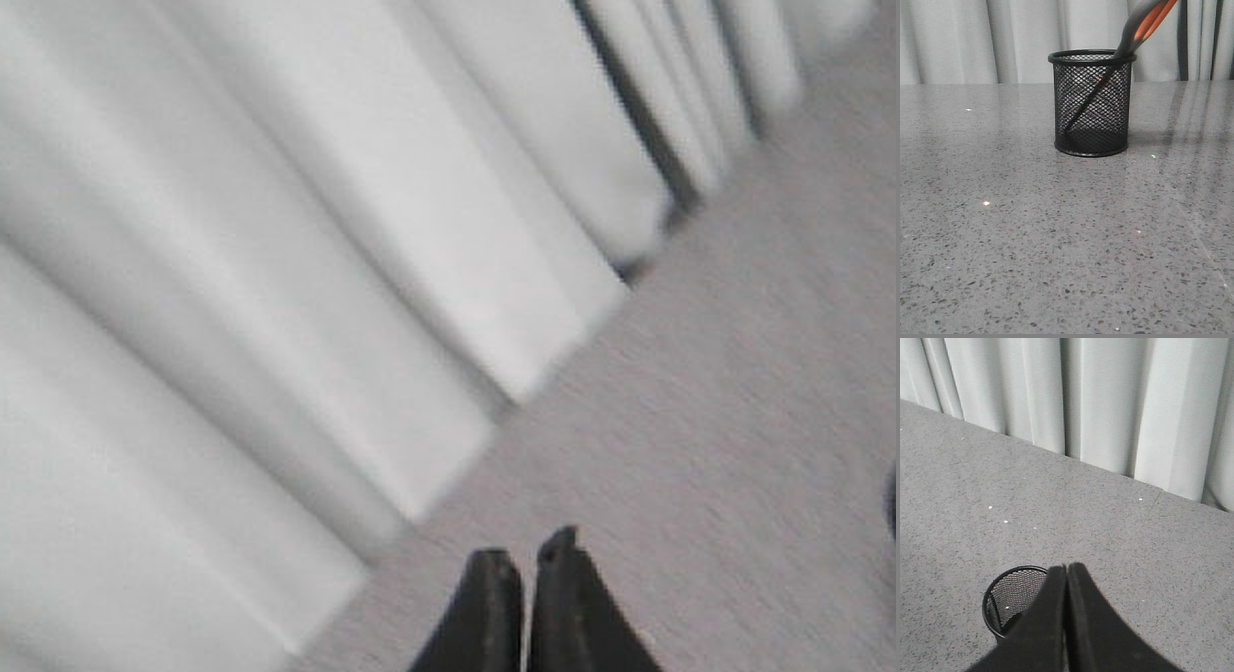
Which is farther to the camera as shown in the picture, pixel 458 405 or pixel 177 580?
pixel 458 405

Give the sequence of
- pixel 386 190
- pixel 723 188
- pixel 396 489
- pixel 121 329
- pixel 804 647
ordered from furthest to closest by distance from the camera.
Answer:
pixel 723 188 > pixel 396 489 > pixel 386 190 > pixel 121 329 > pixel 804 647

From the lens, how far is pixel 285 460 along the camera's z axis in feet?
2.071

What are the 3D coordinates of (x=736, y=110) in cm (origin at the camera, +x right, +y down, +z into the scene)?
(23.7, -18.6, 80.7)

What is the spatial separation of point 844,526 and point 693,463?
4.06 inches

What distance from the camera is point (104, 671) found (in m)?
0.591

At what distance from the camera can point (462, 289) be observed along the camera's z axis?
66.0cm

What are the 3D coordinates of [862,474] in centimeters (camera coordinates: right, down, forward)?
(23.1, 7.8, 54.1)

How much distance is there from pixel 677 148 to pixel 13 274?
50.5 centimetres

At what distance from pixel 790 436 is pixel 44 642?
43.6 centimetres

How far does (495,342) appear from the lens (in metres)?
0.690

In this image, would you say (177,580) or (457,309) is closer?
(177,580)

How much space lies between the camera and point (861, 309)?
0.629 metres

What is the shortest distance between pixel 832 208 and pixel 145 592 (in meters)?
0.523

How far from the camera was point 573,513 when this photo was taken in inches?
24.30

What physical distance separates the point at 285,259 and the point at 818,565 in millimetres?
335

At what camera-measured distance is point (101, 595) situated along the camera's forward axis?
1.882 ft

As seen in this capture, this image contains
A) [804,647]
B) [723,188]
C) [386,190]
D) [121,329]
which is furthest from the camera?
[723,188]

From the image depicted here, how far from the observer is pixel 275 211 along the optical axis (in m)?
0.567

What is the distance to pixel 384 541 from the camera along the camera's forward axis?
2.219 feet

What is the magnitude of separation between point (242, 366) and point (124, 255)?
9.4cm

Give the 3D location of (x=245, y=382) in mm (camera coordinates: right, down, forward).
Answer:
(-119, 27, 599)

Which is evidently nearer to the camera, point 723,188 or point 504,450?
point 504,450
